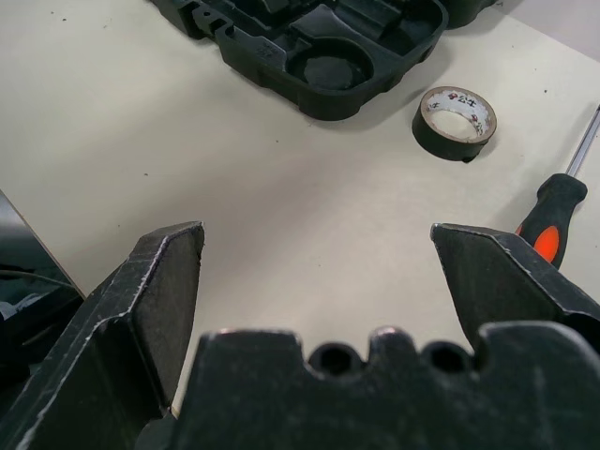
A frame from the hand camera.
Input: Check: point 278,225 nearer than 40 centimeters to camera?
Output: Yep.
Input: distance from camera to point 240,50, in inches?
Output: Approximately 9.8 inches.
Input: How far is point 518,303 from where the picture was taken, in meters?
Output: Approximately 0.067 meters.
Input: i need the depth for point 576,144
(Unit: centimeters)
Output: Approximately 23.5 centimeters.
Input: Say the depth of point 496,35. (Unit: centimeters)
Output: Approximately 28.7 centimeters.
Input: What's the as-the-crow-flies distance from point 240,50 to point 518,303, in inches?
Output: Approximately 9.4 inches.
